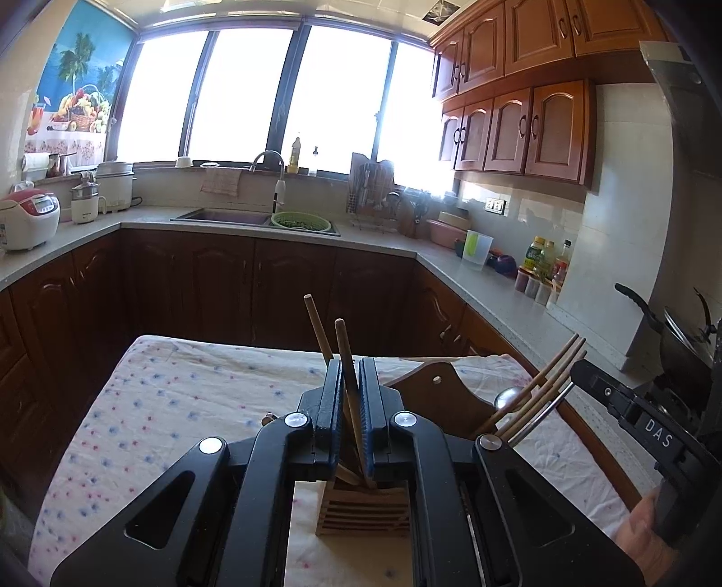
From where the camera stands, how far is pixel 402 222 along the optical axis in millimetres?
1572

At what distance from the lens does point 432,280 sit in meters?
1.050

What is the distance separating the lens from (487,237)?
3.590 ft

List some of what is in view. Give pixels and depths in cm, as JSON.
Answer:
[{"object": "slatted wooden holder", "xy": [364, 512], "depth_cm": 16.8}, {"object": "wooden chopstick", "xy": [346, 357], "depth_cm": 12.9}, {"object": "dotted tablecloth", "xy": [181, 398], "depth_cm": 31.5}]

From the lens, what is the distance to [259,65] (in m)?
1.332

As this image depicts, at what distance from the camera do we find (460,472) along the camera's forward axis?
0.063 metres

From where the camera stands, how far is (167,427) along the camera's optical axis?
0.870 ft

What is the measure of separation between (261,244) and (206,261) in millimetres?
265

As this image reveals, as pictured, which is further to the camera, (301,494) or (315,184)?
(315,184)

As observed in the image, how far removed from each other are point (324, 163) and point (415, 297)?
108.1 centimetres

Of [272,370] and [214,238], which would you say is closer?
[272,370]

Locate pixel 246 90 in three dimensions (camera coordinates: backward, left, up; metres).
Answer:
(-1.397, 0.675, 1.381)

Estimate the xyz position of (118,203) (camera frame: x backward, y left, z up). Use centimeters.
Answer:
(-113.1, 131.2, 53.5)

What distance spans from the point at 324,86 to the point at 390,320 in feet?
5.118

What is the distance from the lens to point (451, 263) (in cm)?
115.5

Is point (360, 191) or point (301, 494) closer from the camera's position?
point (301, 494)

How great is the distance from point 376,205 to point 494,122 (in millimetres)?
785

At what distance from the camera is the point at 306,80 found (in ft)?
4.693
